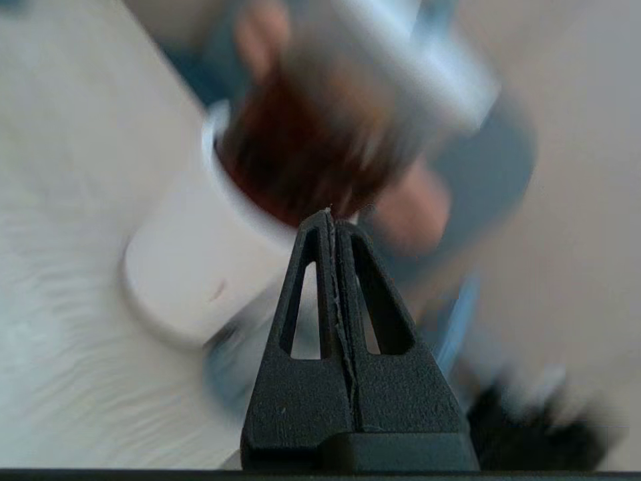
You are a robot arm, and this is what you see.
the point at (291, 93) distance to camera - 37 cm
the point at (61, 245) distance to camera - 51 cm
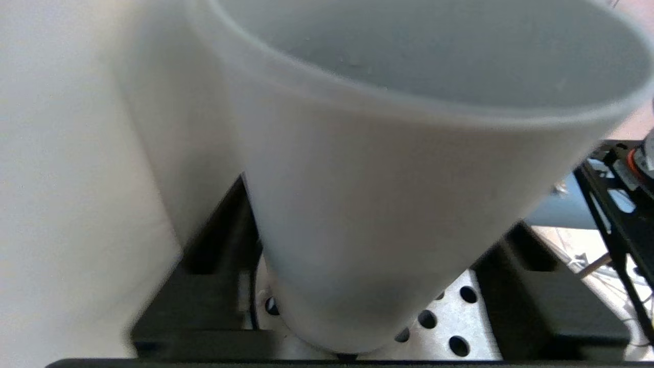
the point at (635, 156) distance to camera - 38 cm
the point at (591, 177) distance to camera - 39 cm
